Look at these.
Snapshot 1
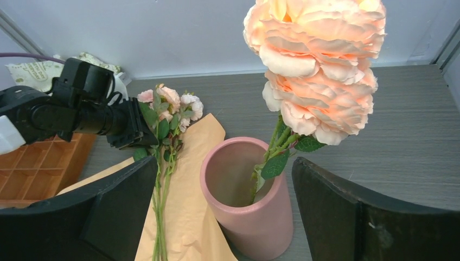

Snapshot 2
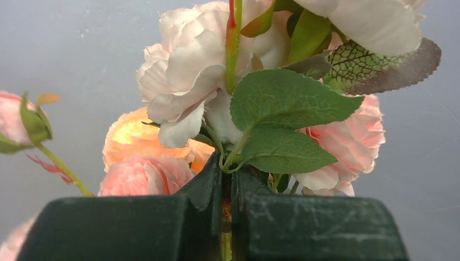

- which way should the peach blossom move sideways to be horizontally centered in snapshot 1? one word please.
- left
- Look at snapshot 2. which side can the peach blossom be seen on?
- left
